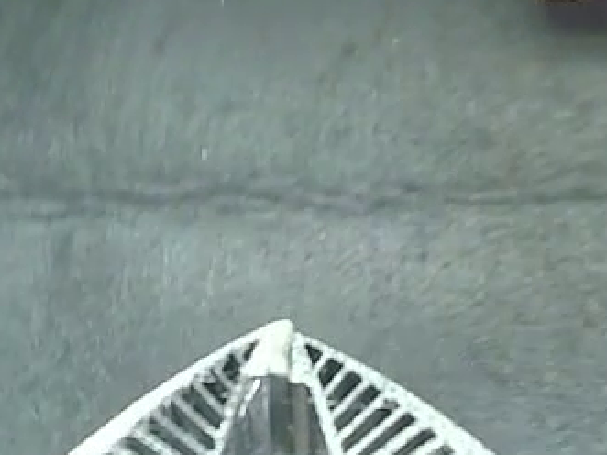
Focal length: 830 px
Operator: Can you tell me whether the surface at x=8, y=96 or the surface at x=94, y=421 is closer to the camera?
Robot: surface at x=94, y=421
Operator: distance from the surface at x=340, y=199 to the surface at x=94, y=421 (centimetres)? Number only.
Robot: 9.1
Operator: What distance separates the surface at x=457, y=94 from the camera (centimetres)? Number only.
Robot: 26.1
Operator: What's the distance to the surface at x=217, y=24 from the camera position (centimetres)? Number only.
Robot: 28.1
